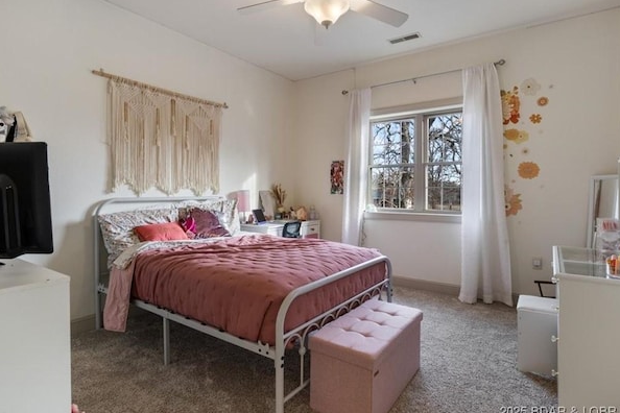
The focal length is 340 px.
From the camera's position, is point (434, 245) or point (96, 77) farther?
point (434, 245)

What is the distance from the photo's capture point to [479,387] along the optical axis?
2.04m

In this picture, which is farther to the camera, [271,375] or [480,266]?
[480,266]

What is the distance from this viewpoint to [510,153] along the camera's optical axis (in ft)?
11.4

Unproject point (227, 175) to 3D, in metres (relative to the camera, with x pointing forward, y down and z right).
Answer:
(4.12, -0.38, -1.01)

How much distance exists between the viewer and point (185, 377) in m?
2.17

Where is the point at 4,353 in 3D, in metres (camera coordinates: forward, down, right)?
(1.03, 0.44, -0.91)

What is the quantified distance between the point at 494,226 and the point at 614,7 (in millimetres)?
2224

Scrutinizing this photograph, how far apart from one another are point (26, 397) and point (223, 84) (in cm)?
361

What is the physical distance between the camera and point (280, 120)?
4904mm

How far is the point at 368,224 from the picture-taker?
14.6 ft

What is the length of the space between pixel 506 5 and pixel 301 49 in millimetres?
2103

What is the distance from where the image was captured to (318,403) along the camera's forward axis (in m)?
1.80

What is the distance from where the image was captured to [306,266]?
83.7 inches

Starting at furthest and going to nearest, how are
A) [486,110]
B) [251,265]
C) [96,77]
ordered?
1. [486,110]
2. [96,77]
3. [251,265]

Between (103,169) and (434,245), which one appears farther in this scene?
(434,245)

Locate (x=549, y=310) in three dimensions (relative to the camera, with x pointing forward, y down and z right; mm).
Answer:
(2111, 652, 1507)

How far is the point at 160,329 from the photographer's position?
9.67ft

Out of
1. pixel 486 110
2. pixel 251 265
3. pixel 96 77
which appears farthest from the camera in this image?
pixel 486 110

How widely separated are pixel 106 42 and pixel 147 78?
42 cm

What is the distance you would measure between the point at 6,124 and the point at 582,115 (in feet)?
15.5

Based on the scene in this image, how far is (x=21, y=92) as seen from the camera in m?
2.51

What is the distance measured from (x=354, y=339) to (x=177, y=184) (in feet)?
8.40
